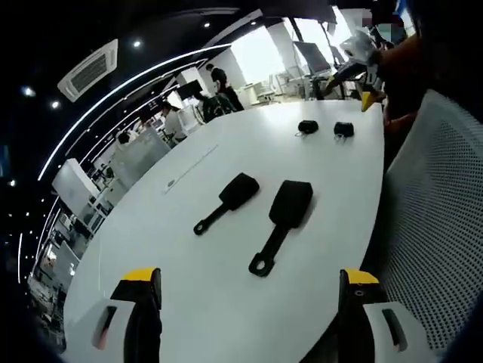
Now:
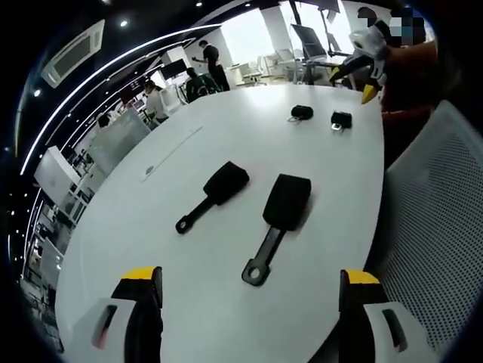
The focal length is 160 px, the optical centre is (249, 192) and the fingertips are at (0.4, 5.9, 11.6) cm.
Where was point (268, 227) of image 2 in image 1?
[273, 225]
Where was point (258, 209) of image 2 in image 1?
[265, 210]
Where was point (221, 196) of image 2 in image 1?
[234, 202]
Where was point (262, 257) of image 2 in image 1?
[267, 251]
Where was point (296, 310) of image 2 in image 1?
[297, 300]
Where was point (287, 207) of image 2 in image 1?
[290, 208]
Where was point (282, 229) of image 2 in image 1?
[286, 227]
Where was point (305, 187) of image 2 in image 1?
[306, 190]
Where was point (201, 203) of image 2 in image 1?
[216, 209]
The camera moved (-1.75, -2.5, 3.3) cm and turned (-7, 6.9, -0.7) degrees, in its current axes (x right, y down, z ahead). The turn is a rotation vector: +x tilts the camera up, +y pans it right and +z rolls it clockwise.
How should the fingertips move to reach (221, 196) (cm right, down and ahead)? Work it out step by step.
Match in image 1: (234, 202)
Lens distortion: small
With the camera's turn undone = (234, 202) rotated by (7, -6.9, 0.7) degrees = (214, 182)
Disparity in y = 182 − 196 = -14 px
Pixels from centre = 182 − 192 = -10 px
Depth = (focal length × move down − pixels from centre × move ahead) / disparity = (160 × (-2.5) − (-10) × 3.3) / (-14) = (-400 − (-33)) / (-14) = -367 / (-14) = 26.2 cm
Right of the camera = (x − centre x) × depth / focal length = (221 − 249) × 26.2 / 160 = -4.6 cm
Down from the camera = (y − centre y) × depth / focal length = (196 − 192) × 26.2 / 160 = 0.7 cm
Offset = (right, down, depth) − fingertips = (-4.6, 0.7, 26.2) − (0.4, 5.9, 11.6) = (-5.0, -5.2, 14.6) cm
Between the fingers? no
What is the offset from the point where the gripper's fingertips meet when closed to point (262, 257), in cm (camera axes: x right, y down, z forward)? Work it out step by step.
Match in image 1: (267, 251)
Lens distortion: small
With the camera's turn undone = (267, 251) rotated by (7, -6.9, 0.7) degrees = (247, 229)
Disparity in y = 229 − 257 = -28 px
Pixels from centre = 229 − 192 = 37 px
Depth = (focal length × move down − pixels from centre × move ahead) / disparity = (160 × (-2.5) − 37 × 3.3) / (-28) = (-400 − 122.1) / (-28) = -522.1 / (-28) = 18.6 cm
Right of the camera ≈ 1.6 cm
Down from the camera ≈ 8.1 cm
Offset = (right, down, depth) − fingertips = (1.6, 8.1, 18.6) − (0.4, 5.9, 11.6) = (1.2, 2.2, 7.0) cm
Between the fingers? no
